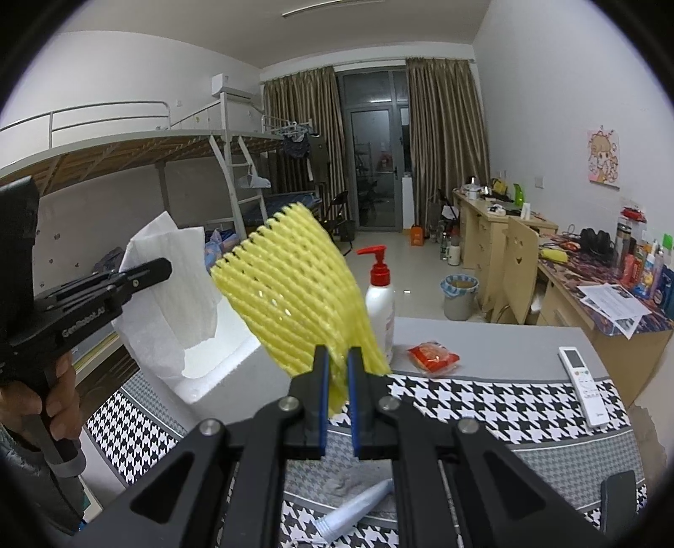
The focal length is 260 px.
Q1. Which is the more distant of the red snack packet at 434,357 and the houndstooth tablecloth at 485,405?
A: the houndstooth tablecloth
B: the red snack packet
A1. B

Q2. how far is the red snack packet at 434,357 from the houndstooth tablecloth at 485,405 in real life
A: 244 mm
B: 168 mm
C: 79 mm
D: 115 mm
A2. D

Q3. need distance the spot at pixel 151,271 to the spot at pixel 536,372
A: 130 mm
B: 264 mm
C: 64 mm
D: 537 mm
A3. D

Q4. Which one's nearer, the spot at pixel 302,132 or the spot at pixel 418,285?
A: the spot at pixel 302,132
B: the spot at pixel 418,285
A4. B

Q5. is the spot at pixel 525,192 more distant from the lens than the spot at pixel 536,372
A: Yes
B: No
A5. A

